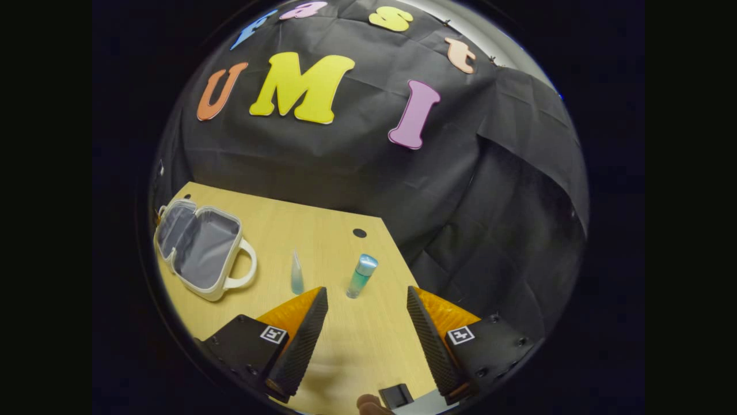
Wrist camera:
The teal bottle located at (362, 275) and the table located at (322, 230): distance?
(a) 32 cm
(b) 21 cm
a
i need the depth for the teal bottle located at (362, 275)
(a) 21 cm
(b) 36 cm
b
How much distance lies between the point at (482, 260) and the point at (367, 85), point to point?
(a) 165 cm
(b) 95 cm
b
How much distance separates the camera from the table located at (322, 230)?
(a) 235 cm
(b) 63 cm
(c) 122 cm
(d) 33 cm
b
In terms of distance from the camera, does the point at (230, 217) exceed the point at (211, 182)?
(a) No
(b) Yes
a
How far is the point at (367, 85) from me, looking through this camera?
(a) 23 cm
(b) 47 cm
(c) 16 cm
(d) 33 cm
b
